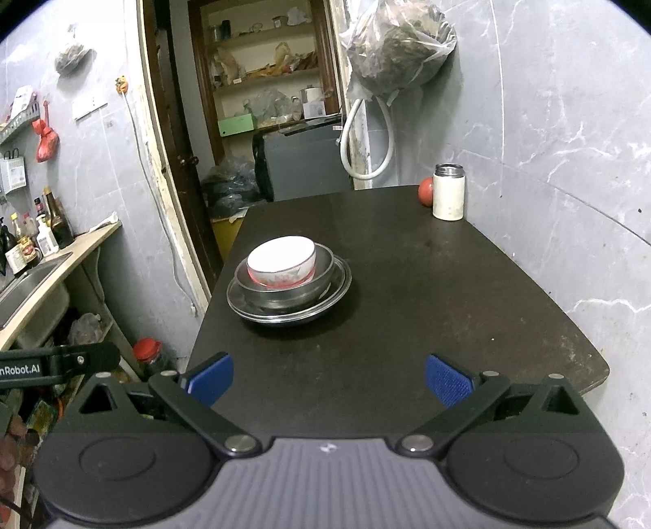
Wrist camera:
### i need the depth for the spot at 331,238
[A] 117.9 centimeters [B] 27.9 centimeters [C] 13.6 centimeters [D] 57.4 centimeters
[D]

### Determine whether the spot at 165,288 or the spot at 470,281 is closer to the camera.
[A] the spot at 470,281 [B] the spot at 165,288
[A]

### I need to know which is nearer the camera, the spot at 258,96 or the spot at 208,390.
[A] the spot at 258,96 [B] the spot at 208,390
[B]

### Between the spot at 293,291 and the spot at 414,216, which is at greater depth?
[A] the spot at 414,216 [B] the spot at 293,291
[A]

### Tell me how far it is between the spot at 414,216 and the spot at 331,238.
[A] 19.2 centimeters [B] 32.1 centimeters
[A]

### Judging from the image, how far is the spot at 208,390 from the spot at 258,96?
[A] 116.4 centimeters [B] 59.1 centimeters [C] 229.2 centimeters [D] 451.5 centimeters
[C]

